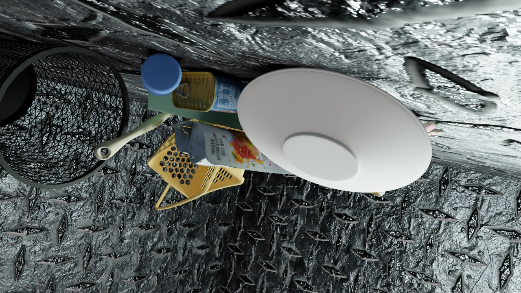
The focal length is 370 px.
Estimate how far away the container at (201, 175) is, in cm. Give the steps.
Opposite edges: (156, 202), (244, 171)
Actual size: about 17.2 cm
Size in pixels = sqrt((244 - 156)^2 + (202 - 171)^2) = 93 px
Depth = focal length * actual size / size in pixels = 370 * 17.2 / 93 = 68.4 cm
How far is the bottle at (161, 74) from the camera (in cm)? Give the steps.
Opposite edges: (161, 53), (161, 95)
Actual size: about 5.8 cm
Size in pixels = 95 - 53 = 42 px
Depth = focal length * actual size / size in pixels = 370 * 5.8 / 42 = 51.1 cm
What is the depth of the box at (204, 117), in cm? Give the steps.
Opposite edges: (147, 98), (238, 120)
Actual size: about 15.9 cm
Size in pixels = sqrt((238 - 147)^2 + (120 - 98)^2) = 94 px
Depth = focal length * actual size / size in pixels = 370 * 15.9 / 94 = 62.6 cm
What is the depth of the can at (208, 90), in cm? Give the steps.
Opposite edges: (173, 90), (238, 100)
Actual size: about 9.4 cm
Size in pixels = sqrt((238 - 173)^2 + (100 - 90)^2) = 66 px
Depth = focal length * actual size / size in pixels = 370 * 9.4 / 66 = 52.7 cm
